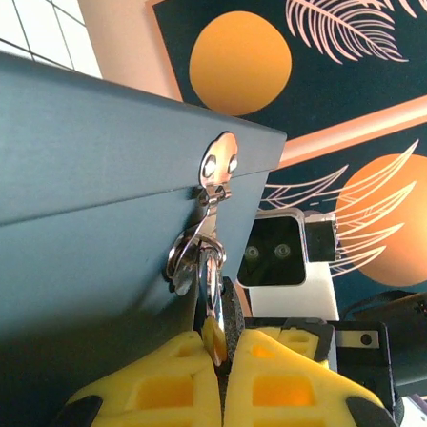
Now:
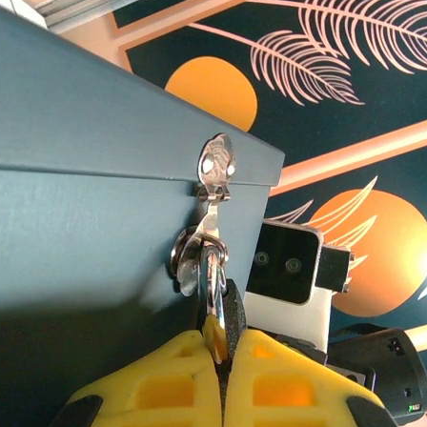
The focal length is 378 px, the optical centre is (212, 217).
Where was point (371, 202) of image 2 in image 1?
[410, 167]
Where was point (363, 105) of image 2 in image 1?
[407, 62]
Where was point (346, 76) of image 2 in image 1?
[389, 31]
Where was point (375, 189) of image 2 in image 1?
[415, 153]
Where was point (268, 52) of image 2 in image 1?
[305, 5]
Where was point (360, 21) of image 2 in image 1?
out of view
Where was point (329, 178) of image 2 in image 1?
[366, 142]
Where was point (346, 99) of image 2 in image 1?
[388, 56]
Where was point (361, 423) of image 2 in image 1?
on the gripper
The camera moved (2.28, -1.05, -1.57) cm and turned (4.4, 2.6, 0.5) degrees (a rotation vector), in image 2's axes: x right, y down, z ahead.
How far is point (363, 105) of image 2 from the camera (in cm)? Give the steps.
Match in image 1: (407, 62)
Lens distortion: small
Without the rotation = (407, 62) rotated by (-4.4, -2.6, -0.5) degrees = (380, 96)
Parallax in x = 380 − 363 = 17 px
Pixels from centre = 380 − 212 = 168 px
Depth = (focal length × move right − pixels from centre × move ahead) / parallax = (378 × 2.28 − 168 × (-1.57)) / 17 = (861.84 − (-263.76)) / 17 = 1125.6 / 17 = 66.2 cm
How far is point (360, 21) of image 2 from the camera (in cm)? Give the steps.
Match in image 1: out of view, so can't triangulate
Depth ≈ 65.1 cm
